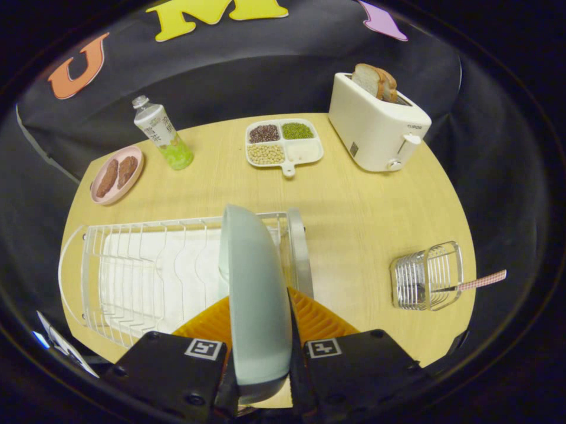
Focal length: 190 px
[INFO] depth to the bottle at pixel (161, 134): 28 cm
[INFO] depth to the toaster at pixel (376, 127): 26 cm
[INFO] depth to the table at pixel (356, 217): 34 cm
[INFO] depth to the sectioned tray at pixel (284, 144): 41 cm
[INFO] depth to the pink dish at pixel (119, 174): 39 cm
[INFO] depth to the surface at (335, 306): 26 cm
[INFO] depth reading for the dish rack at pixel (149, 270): 28 cm
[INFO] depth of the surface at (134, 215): 34 cm
